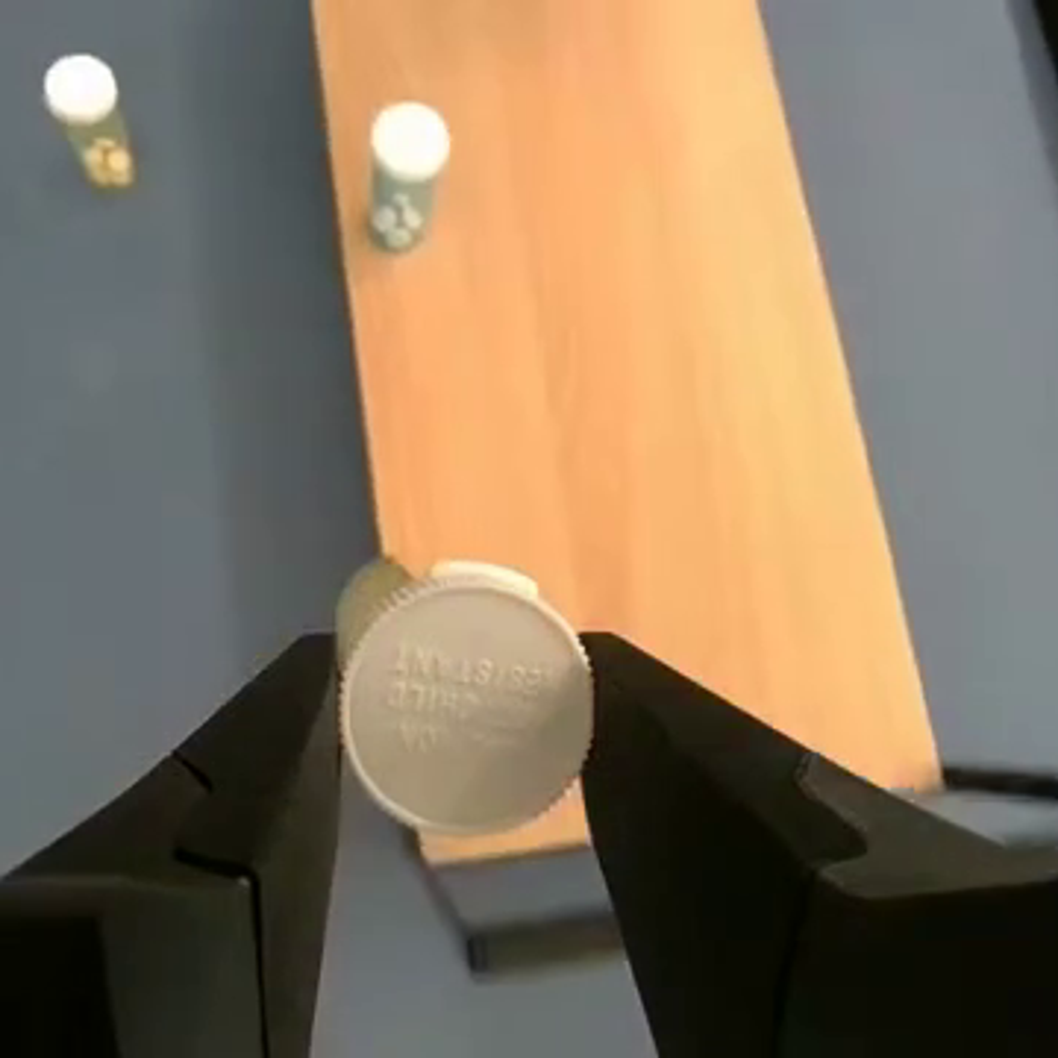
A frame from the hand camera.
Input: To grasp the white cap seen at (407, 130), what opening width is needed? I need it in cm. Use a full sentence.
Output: The width of the white cap seen at (407, 130) is 2.6 cm.
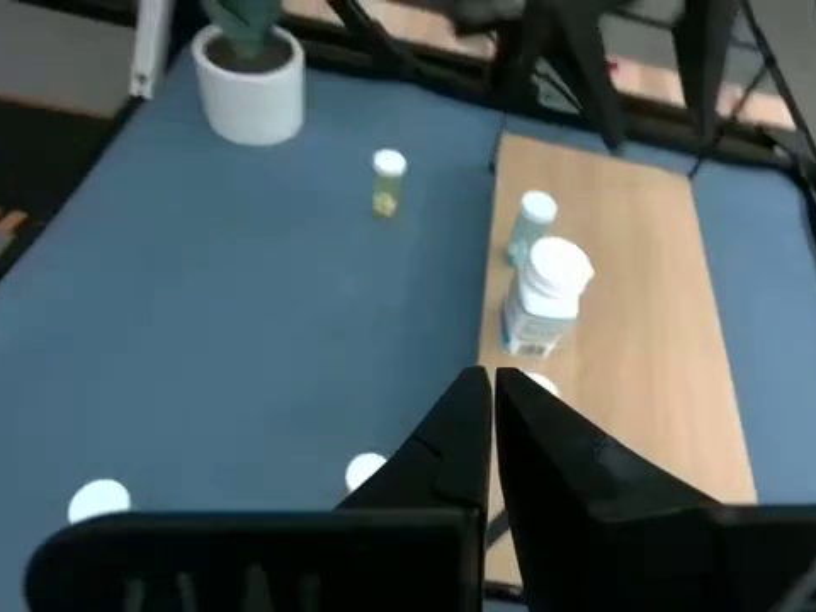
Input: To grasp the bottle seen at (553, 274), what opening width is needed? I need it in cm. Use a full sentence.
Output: The width of the bottle seen at (553, 274) is 4.5 cm.
